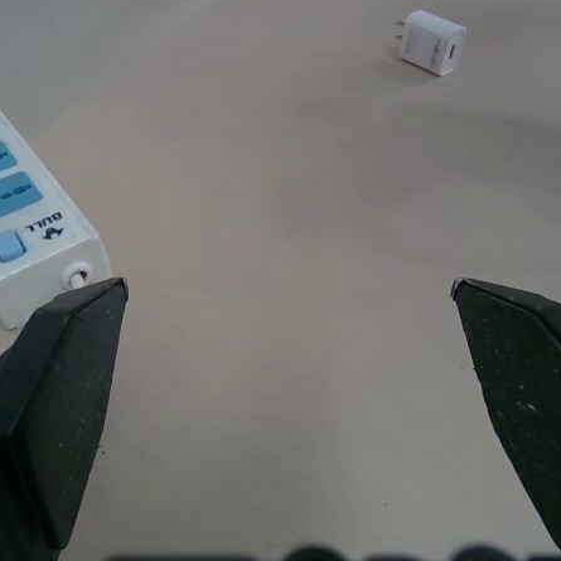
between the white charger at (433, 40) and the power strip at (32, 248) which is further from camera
the white charger

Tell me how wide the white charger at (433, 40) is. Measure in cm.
~4.8 centimeters

